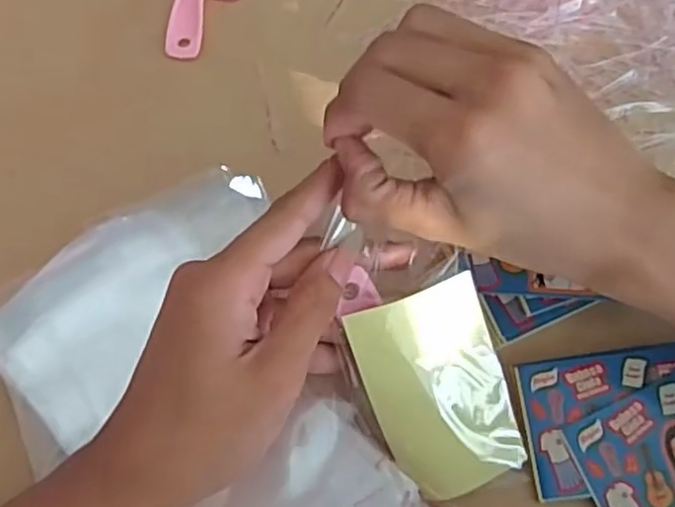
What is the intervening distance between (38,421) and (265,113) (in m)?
0.191

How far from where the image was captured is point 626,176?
24.0 cm

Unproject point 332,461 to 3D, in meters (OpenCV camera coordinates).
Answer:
(-0.002, 0.086, 0.288)

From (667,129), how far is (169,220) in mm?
271

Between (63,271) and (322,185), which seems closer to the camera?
(322,185)

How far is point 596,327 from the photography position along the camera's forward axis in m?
0.336

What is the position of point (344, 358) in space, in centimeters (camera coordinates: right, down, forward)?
(0.3, 4.5, 29.8)

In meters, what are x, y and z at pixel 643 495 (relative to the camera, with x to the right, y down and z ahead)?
(0.137, 0.108, 0.303)

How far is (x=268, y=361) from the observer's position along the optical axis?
0.252 metres

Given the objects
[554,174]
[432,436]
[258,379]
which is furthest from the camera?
[432,436]

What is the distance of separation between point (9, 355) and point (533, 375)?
0.236 m

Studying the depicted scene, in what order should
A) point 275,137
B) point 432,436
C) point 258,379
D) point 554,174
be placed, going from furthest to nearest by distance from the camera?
point 275,137 > point 432,436 > point 258,379 > point 554,174

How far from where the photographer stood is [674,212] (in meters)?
0.245

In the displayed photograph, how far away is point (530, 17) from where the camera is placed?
38.5 cm

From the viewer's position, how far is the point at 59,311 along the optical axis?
0.302 metres

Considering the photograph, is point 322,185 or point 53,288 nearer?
point 322,185

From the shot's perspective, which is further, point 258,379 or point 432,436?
point 432,436

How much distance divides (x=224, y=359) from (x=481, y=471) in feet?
0.421

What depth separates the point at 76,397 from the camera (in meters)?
0.297

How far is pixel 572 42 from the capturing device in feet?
1.253

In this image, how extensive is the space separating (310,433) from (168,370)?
7.5cm

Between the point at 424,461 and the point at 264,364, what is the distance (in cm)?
9.2

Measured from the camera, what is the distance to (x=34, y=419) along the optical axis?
296mm
